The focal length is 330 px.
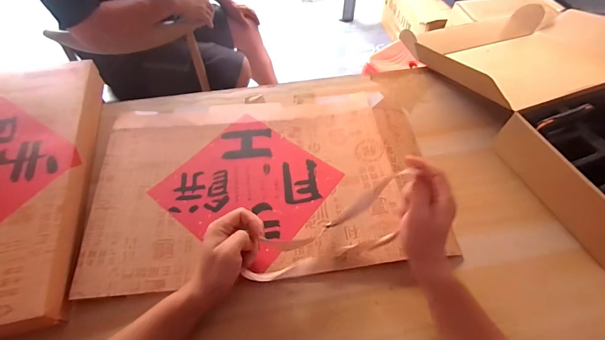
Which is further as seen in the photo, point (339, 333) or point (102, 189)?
point (102, 189)

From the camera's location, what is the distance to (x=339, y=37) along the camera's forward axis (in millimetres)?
2181

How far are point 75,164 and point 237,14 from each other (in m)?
0.972

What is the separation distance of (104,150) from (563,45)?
0.995 m

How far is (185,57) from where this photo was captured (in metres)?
1.072

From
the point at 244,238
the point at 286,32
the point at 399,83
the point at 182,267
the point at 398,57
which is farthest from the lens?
the point at 286,32

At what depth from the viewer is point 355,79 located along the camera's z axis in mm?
728

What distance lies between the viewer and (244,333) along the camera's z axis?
1.439ft

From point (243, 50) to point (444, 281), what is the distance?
1233 millimetres

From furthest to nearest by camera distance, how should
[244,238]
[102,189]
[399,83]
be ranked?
1. [399,83]
2. [102,189]
3. [244,238]

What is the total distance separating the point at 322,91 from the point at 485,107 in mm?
327

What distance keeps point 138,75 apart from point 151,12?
289 millimetres

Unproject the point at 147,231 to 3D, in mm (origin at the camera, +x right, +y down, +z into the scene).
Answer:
(-239, 95, 509)

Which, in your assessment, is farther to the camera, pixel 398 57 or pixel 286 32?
pixel 286 32

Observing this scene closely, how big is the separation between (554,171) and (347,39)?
6.149ft

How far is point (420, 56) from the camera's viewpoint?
27.18 inches

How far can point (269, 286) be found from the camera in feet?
1.533

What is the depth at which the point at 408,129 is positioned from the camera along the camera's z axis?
64.3cm

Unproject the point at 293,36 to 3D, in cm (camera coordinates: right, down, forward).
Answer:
(-5.9, -83.9, 207.8)

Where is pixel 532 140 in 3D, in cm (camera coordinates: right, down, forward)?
(37.6, -4.8, 54.1)

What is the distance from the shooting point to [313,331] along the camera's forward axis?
0.443 m

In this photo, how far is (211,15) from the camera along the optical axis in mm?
986
